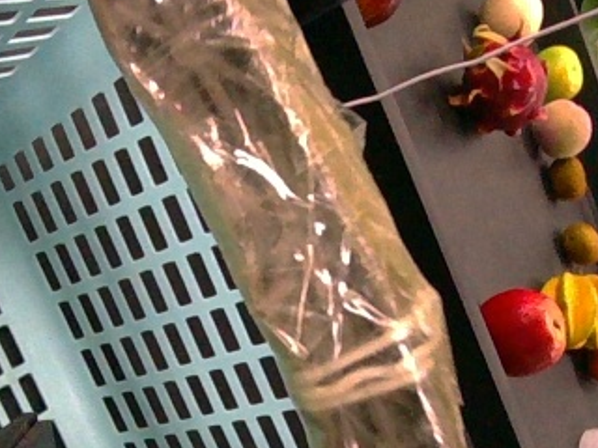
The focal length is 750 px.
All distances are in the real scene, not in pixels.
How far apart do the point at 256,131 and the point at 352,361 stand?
2.4 centimetres

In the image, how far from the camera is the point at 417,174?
0.717 meters

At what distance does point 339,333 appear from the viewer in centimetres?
7.3

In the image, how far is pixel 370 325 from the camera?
7.3cm

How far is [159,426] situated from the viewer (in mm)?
376

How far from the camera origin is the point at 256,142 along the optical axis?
0.074 metres

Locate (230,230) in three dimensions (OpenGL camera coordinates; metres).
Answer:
(-0.007, -0.001, -0.074)

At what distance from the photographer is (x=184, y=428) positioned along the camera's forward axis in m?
0.369

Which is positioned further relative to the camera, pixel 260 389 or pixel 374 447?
pixel 260 389

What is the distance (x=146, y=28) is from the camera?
7.5 centimetres

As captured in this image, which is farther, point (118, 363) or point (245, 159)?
point (118, 363)

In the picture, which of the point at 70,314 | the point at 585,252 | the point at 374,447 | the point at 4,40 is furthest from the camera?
the point at 585,252

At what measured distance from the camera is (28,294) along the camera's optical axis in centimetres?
38.4

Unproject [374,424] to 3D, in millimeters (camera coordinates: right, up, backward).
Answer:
(8, -20, -73)

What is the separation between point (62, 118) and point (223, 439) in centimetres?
17.1

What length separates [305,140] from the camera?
7.4 cm

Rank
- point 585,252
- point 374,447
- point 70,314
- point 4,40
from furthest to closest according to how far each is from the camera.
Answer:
point 585,252 → point 70,314 → point 4,40 → point 374,447

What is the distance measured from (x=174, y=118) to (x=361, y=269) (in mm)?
24

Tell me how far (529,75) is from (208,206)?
900 mm

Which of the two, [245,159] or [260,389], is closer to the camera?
[245,159]

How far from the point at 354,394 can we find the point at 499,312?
78.2 cm

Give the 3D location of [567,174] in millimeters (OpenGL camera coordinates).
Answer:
(401, 72, -1136)
